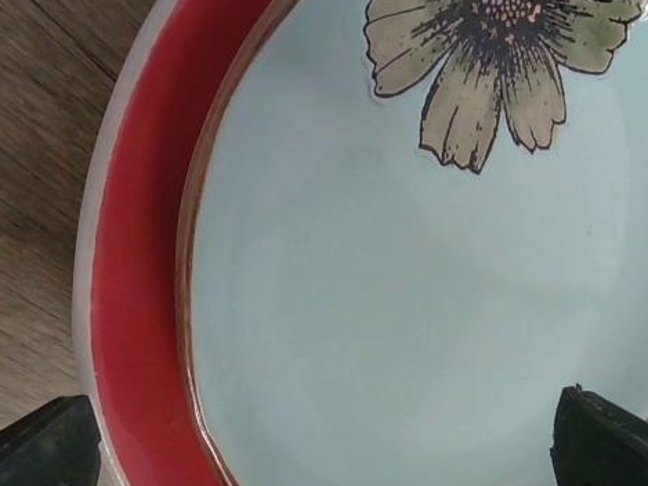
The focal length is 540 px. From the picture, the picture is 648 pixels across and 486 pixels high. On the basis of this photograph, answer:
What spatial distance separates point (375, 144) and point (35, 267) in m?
0.085

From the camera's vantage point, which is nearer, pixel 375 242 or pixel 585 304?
pixel 375 242

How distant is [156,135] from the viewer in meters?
0.102

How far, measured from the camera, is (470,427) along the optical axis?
0.175 meters

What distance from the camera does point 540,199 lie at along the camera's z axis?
0.569 feet

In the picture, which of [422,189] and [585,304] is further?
[585,304]

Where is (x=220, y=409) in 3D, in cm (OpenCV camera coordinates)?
(-2.2, 3.5, 11.6)

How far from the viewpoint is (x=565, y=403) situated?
92 mm

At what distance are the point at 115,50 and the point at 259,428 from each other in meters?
0.093

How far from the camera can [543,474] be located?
18.8cm

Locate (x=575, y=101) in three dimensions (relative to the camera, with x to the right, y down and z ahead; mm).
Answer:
(80, -45, 170)

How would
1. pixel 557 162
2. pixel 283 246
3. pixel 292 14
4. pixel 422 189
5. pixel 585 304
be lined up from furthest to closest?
pixel 585 304 > pixel 557 162 > pixel 422 189 > pixel 283 246 > pixel 292 14

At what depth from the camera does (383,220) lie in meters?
0.143

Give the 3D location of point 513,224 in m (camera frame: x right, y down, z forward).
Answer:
(0.059, -0.006, 0.170)

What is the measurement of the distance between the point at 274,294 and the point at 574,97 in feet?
0.382

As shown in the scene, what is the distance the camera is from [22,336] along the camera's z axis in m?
0.123

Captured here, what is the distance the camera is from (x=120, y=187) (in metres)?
0.100

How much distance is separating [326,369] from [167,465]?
0.144ft

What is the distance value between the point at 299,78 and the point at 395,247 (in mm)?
55

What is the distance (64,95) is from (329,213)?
65mm

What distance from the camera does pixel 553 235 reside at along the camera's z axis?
0.589 feet

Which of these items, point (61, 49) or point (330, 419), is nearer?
point (61, 49)

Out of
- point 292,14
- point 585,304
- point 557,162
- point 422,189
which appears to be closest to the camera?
point 292,14
